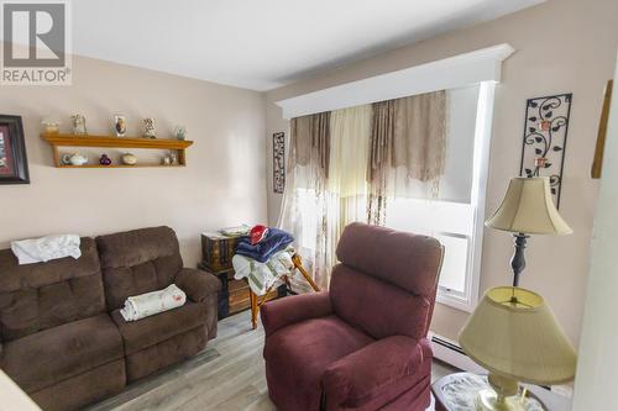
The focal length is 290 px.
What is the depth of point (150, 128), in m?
2.742
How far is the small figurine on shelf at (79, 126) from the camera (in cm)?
239.4
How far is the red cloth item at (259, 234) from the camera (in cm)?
283.0
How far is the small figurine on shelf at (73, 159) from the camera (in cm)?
240.4
